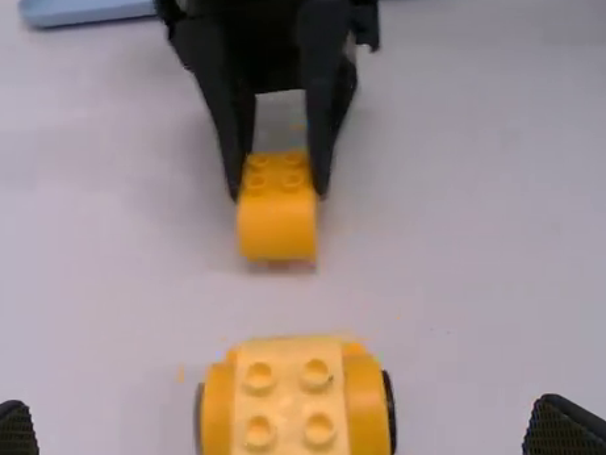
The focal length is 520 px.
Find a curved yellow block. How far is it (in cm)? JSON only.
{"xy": [363, 374], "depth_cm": 15.3}
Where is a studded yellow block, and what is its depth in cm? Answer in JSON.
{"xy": [278, 199], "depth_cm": 21.5}
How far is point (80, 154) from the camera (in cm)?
30.5
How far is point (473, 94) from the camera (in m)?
0.31
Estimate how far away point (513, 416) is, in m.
0.17
